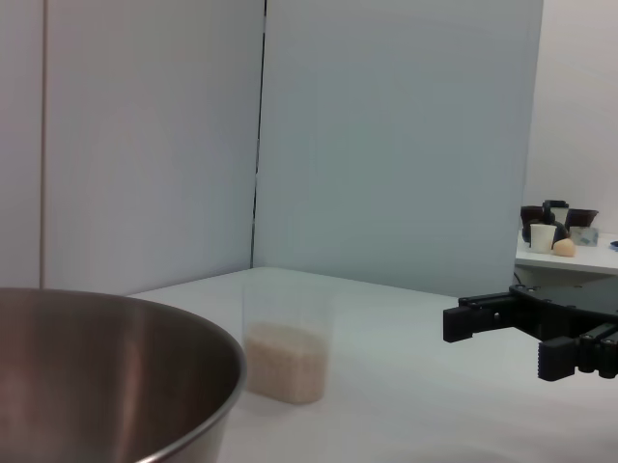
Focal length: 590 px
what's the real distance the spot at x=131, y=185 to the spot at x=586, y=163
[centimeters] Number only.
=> 179.9
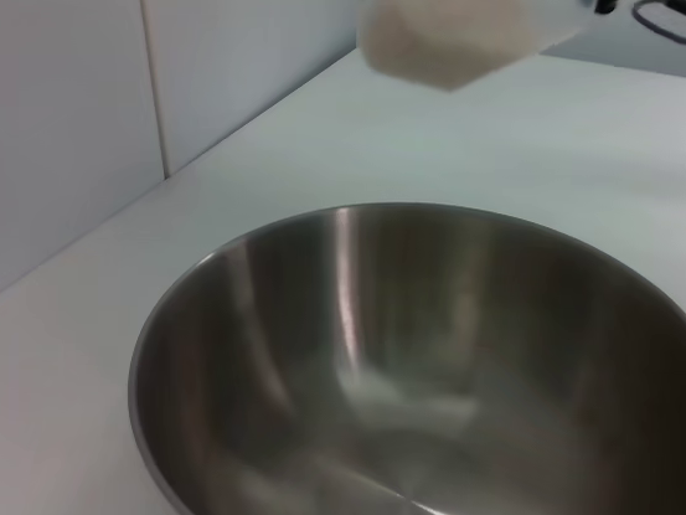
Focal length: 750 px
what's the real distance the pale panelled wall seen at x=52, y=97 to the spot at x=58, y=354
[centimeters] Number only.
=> 15.6
